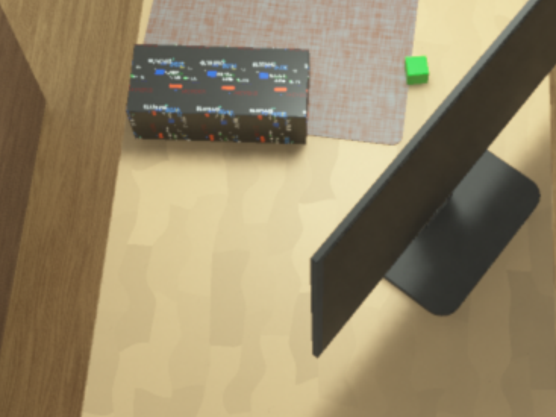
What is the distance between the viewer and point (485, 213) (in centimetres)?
139.2

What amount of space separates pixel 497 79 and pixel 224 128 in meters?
0.410

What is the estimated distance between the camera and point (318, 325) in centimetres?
113.7

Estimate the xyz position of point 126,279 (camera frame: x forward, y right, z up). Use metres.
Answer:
(1.386, -0.186, -0.087)

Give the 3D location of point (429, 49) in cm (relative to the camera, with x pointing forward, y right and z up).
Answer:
(149.5, 20.4, 21.4)

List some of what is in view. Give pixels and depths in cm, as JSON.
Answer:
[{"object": "block", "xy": [417, 70], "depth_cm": 144.8}]

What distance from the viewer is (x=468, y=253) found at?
54.03 inches

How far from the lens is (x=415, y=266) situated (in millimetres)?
1369

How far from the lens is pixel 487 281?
136.9cm

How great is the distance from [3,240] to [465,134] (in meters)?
1.205

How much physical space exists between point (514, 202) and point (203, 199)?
39.1 centimetres

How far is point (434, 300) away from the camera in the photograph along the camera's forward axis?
53.20 inches

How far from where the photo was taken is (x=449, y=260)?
4.496ft

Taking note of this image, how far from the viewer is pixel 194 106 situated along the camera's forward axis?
1382mm
